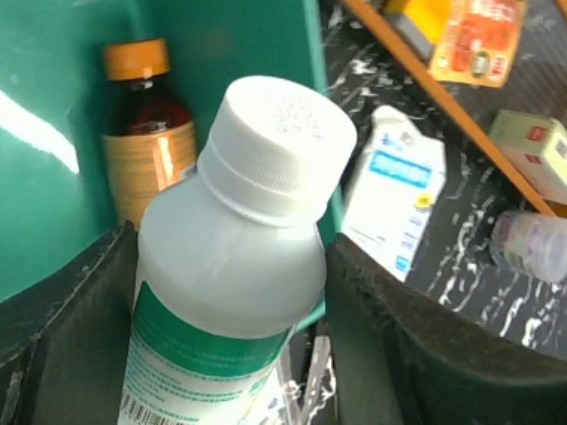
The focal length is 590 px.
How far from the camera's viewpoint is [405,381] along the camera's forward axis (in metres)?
0.04

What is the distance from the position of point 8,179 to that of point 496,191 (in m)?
0.44

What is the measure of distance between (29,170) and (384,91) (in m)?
0.26

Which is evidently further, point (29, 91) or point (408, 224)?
point (408, 224)

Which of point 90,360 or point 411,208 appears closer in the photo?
point 90,360

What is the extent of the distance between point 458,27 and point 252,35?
10.42 inches

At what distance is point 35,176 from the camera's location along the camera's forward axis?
274mm

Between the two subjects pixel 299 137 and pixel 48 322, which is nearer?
pixel 48 322

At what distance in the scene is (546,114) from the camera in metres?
0.59

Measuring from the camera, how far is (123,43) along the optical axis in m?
0.26

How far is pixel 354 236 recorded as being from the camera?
41.4cm

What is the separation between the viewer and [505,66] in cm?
49.8

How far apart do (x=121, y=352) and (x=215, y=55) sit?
7.89 inches

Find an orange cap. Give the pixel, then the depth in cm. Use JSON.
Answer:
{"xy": [138, 60], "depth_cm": 25.9}

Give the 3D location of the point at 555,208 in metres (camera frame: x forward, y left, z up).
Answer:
(0.610, -0.273, 0.006)

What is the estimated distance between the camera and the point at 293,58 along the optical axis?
22.1 cm

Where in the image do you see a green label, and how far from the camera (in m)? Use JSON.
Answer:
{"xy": [206, 345], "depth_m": 0.125}

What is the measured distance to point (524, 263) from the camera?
1.793ft

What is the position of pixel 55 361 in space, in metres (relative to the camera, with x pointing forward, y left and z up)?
(0.069, 0.027, -0.018)
